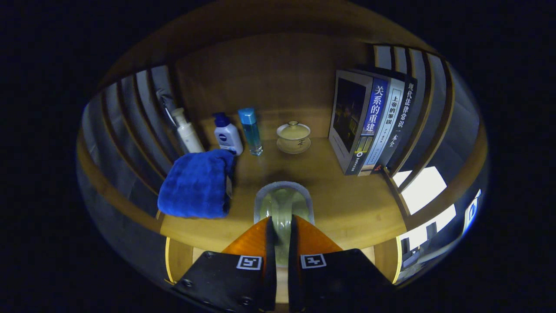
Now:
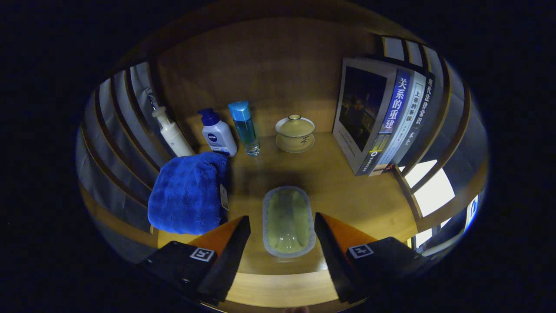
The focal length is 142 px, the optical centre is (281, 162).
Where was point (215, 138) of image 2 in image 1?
[225, 138]
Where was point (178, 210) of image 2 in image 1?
[188, 195]
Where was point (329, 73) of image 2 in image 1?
[325, 84]
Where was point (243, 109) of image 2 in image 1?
[250, 115]
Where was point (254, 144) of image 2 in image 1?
[258, 145]
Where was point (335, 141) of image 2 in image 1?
[330, 145]
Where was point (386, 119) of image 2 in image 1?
[366, 122]
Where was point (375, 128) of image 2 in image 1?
[358, 131]
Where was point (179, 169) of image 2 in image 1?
[192, 162]
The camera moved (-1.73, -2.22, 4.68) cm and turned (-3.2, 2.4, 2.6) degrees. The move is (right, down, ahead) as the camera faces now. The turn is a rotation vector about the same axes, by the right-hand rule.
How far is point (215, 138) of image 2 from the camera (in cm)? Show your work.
Match in image 1: (225, 138)
Lens distortion: too large to triangulate
Depth by eye ≈ 29.4 cm
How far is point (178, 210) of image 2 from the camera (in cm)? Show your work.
Match in image 1: (188, 195)
Lens distortion: too large to triangulate
Depth by eye ≈ 18.0 cm
